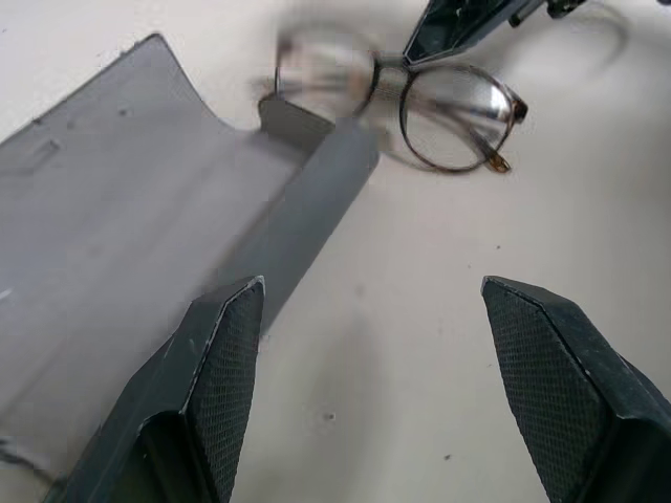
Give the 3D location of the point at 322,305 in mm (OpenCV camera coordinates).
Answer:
(-5, 19, 151)

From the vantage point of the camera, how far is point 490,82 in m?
0.222

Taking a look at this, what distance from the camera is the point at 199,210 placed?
0.574 ft

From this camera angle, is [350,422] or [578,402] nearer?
[578,402]

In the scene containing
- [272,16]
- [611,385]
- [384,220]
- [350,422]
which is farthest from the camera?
[272,16]

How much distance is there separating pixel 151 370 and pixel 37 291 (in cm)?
12.0

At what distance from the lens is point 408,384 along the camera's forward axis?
5.31 inches

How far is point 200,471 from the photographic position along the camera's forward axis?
6.2cm

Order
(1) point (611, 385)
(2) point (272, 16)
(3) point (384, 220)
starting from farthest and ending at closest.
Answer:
(2) point (272, 16)
(3) point (384, 220)
(1) point (611, 385)

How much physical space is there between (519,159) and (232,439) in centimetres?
17.7

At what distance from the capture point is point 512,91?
21.8cm

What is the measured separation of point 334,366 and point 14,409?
0.103 metres

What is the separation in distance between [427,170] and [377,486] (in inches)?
5.12

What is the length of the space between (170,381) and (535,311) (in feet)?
0.214

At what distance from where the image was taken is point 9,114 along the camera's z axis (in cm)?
20.5

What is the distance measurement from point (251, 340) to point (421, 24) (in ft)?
0.507

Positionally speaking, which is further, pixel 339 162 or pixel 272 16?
pixel 272 16

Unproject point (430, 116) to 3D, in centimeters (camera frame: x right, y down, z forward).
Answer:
(4.7, -6.8, 20.7)

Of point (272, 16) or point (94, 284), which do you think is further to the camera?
point (272, 16)

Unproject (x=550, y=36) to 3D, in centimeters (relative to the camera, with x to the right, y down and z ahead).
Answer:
(13.0, -13.1, 24.9)

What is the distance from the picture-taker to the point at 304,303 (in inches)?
5.95

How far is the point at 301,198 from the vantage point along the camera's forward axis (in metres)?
0.144

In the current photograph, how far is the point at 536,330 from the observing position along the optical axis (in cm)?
7.7
